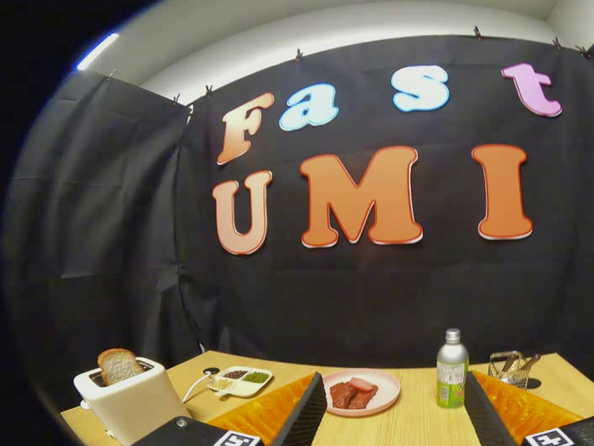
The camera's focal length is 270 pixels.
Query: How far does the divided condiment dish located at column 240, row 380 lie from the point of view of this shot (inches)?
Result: about 23.9in
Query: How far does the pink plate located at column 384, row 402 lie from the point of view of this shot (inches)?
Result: about 16.4in
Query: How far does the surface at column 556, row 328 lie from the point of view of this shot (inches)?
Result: about 17.7in
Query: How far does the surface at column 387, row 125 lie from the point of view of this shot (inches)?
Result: about 31.5in
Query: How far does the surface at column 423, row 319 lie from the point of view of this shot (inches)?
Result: about 25.9in
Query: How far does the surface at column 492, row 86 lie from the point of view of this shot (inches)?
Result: about 25.1in
